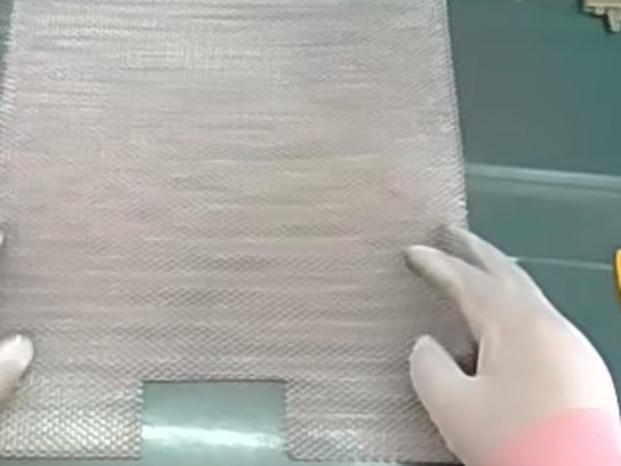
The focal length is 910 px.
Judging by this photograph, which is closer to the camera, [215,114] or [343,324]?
[343,324]

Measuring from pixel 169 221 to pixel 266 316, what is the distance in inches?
3.08

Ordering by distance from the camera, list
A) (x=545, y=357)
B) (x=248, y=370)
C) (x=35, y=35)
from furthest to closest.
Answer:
(x=35, y=35) > (x=248, y=370) > (x=545, y=357)

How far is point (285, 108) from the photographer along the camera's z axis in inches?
21.70

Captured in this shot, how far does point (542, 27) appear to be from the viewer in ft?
2.14

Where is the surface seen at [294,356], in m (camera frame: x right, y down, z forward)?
(-0.009, 0.066, 0.492)

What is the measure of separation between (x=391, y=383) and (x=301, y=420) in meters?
0.05

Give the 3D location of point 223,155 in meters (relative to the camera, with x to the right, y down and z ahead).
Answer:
(-0.052, -0.046, 0.539)

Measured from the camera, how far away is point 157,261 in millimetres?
506

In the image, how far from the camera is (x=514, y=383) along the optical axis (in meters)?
0.44

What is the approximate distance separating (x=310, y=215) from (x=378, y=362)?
9.2 cm

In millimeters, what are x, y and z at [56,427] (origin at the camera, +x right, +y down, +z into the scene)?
(-131, 100, 461)

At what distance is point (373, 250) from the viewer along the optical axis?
0.52 metres

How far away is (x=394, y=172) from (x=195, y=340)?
150mm

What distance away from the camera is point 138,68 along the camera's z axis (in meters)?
0.55

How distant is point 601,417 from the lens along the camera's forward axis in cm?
44.4

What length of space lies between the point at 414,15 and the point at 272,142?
12.0 centimetres

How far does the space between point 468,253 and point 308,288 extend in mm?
88

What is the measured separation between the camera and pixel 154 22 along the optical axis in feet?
1.86

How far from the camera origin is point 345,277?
20.04 inches

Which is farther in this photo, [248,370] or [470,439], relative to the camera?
[248,370]

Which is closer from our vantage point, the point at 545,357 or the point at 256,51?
the point at 545,357

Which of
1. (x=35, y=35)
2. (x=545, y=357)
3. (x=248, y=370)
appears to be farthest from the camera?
(x=35, y=35)
